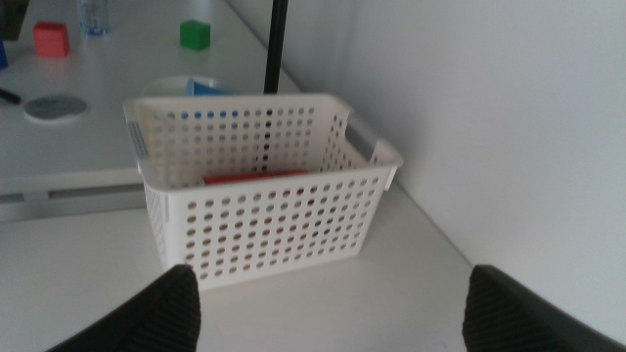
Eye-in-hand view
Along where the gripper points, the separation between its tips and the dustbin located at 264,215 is 30 centimeters.
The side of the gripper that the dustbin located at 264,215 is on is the left.
